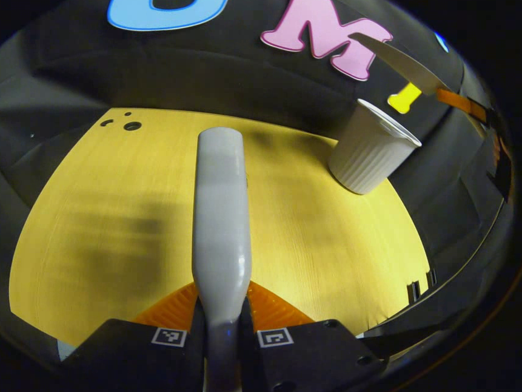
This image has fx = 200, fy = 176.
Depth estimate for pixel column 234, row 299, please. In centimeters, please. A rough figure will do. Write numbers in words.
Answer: nine centimetres
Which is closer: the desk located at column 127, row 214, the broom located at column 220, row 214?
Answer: the broom
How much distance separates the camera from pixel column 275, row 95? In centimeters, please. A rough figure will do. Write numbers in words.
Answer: fifty-three centimetres
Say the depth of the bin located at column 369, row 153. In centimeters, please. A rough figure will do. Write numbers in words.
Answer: forty-two centimetres
